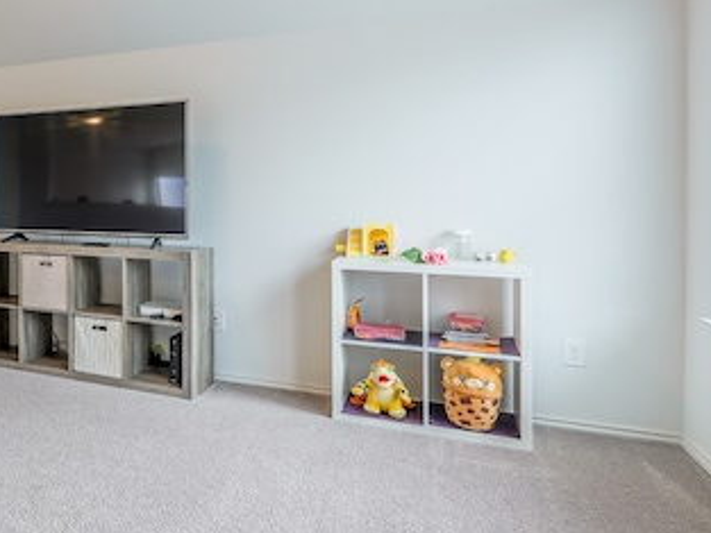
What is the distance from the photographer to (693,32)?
246cm

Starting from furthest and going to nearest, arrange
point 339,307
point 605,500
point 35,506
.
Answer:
point 339,307, point 605,500, point 35,506

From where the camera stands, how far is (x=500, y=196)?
2.76 meters

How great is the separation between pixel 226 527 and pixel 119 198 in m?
1.84

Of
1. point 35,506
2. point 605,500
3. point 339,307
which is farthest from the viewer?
point 339,307

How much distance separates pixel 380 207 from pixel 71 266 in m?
1.73

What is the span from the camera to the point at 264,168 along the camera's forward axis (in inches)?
116

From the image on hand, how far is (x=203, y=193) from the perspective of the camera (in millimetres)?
3027

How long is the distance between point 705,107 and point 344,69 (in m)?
1.49

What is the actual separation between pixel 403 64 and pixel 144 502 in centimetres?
222

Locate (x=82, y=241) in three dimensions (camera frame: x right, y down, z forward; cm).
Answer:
(-167, -15, 310)

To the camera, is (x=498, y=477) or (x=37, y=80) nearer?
(x=498, y=477)

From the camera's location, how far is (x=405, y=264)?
2.61m

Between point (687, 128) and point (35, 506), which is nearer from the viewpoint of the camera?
point (35, 506)

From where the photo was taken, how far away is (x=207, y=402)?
2.83m

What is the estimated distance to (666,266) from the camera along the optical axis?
2.69 m

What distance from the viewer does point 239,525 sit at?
184 centimetres

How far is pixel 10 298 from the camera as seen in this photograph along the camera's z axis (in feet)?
10.8

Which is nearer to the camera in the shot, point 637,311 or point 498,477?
point 498,477

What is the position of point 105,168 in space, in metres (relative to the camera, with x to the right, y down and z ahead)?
(-1.43, -0.55, 2.87)

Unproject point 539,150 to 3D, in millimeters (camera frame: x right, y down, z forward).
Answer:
(795, -554, 2707)

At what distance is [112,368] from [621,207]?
260 centimetres

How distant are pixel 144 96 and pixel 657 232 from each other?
2.65m
